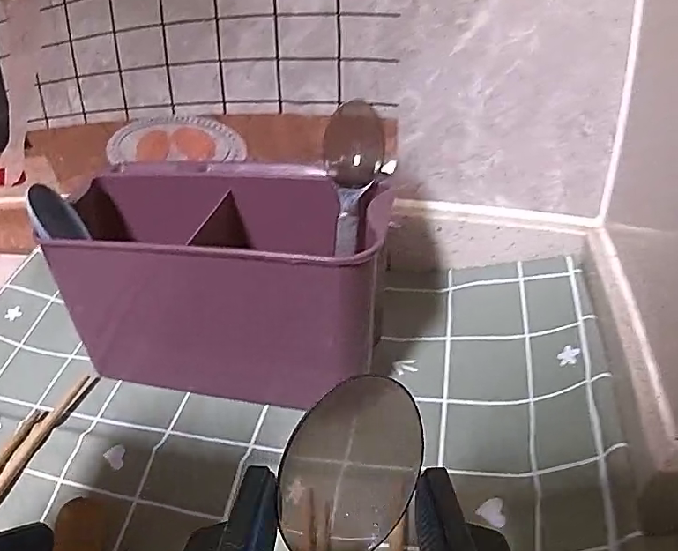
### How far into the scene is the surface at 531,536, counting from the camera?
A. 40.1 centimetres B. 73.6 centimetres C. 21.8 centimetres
C

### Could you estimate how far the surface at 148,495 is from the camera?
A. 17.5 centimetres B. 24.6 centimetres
B

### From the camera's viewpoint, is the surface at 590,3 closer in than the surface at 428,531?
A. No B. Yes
A

